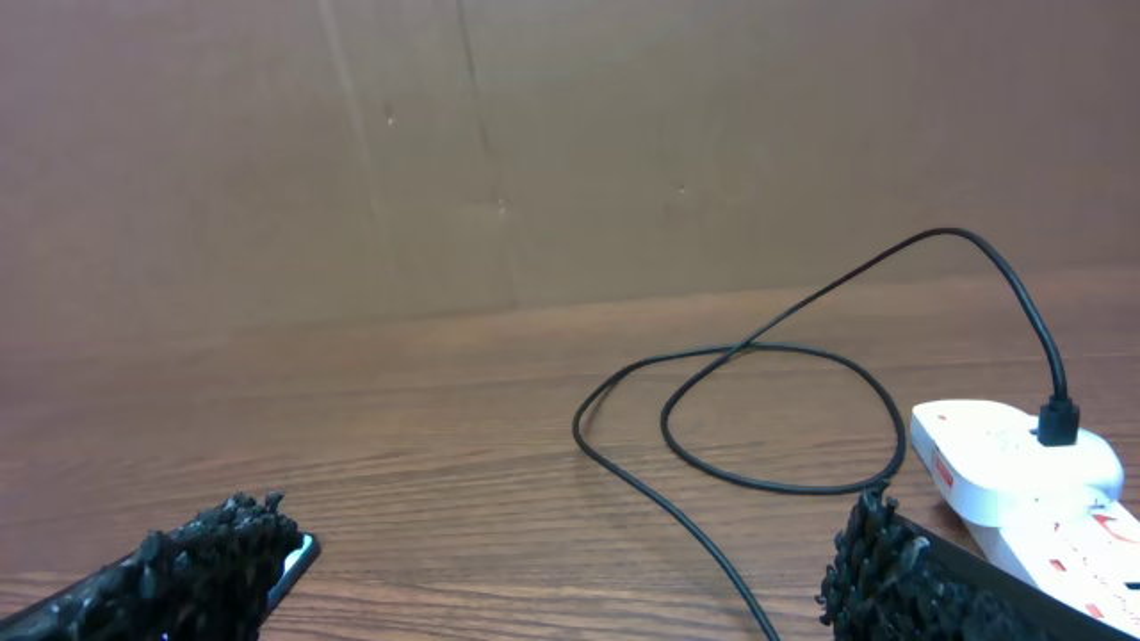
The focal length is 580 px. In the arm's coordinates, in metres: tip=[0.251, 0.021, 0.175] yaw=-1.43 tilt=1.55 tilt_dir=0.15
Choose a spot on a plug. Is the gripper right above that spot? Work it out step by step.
Plug: pixel (1058, 421)
Where the gripper would land: below the image
Offset right in the image ≈ 0.210 m
Offset up in the image ≈ 0.146 m
Image right, in the arm's axes = (cos(yaw), sin(yaw)) = (cos(-1.43), sin(-1.43)) = (0.140, -0.990)
Image up, in the arm's axes = (-sin(yaw), cos(yaw)) = (0.990, 0.140)
Move = offset right * image right + offset up * image up = 0.210 * (0.140, -0.990) + 0.146 * (0.990, 0.140) = (0.174, -0.187) m
Target = tip + move = (0.251, 0.021) + (0.174, -0.187) = (0.425, -0.166) m
Distance to move = sqrt(0.174^2 + (-0.187)^2) = 0.255 m
Lined up (within 0.02 m)? 0.255 >= 0.02, so no
